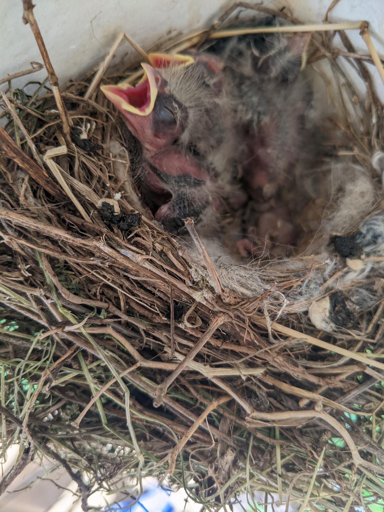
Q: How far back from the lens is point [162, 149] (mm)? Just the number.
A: 142
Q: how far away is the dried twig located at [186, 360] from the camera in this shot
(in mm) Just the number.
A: 108
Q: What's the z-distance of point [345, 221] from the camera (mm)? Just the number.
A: 133
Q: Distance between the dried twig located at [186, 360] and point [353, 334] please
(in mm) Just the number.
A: 48
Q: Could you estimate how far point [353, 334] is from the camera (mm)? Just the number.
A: 126
